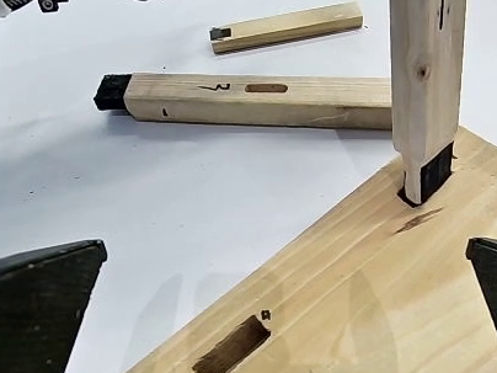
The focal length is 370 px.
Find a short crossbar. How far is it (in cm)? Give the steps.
Pixel: (287, 28)
Endpoints: (211, 42), (362, 14)
Size in pixels = √((362 − 211)² + (42 − 14)²) = 154 px
Actual size ≈ 13.4 cm
Depth = focal length × actual size / size in pixels = 370 × 13.4 / 154 = 32.2 cm
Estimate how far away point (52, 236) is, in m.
0.24
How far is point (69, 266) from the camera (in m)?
0.08
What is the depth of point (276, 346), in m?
0.17
